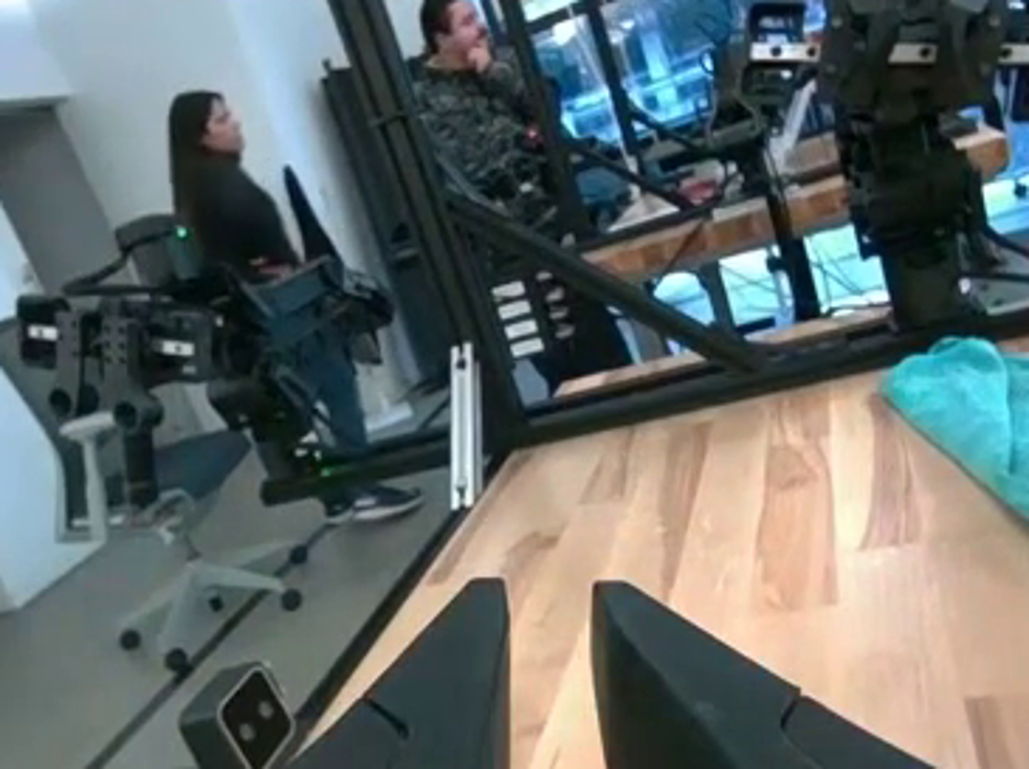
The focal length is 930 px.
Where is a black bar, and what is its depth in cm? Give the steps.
Location: (517, 240)
Opposite edges: (452, 210), (758, 368)
Size in the image = √((758 − 452)² + (368 − 210)²) = 344 px
Real size ≈ 28.3 cm
Distance from the camera = focal length × real size / size in the image = 930 × 28.3 / 344 = 76.5 cm
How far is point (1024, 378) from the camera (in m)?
0.579
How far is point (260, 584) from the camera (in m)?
3.014
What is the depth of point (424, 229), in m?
0.774
